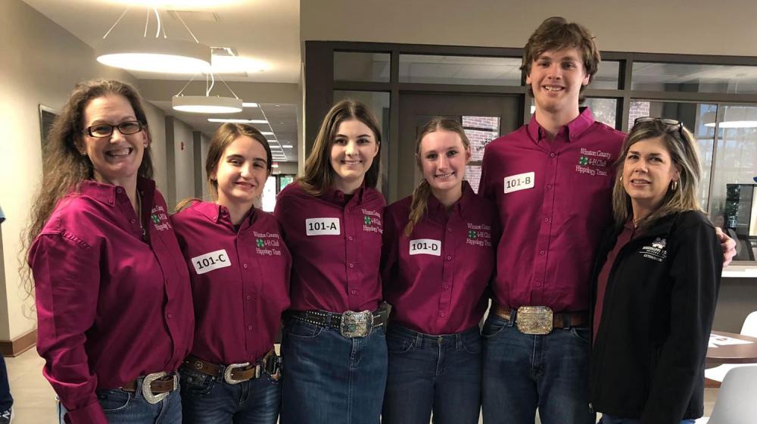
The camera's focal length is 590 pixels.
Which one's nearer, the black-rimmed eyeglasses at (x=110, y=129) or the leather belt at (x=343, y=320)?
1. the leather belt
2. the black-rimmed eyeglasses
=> 2
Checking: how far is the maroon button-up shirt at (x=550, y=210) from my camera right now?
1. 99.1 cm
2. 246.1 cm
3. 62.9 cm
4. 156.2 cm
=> 4
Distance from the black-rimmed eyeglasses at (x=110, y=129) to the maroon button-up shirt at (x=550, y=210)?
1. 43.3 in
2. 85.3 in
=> 1
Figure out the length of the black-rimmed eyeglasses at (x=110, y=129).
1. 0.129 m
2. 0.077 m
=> 1
